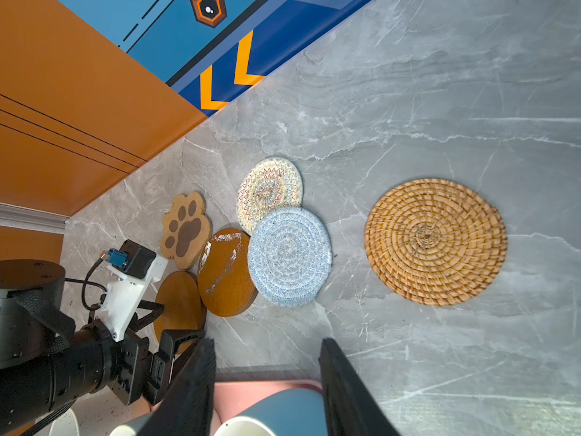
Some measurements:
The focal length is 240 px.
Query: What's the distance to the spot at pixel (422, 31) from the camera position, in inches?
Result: Depth: 11 inches.
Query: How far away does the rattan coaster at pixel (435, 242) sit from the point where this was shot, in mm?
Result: About 230 millimetres from the camera.
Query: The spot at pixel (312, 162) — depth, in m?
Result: That's 0.31 metres.
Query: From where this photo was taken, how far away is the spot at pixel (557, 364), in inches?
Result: I'd say 7 inches.
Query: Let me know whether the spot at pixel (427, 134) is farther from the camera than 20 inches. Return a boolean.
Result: False
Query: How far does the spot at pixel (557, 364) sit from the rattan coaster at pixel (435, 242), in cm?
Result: Straight line: 10 centimetres.
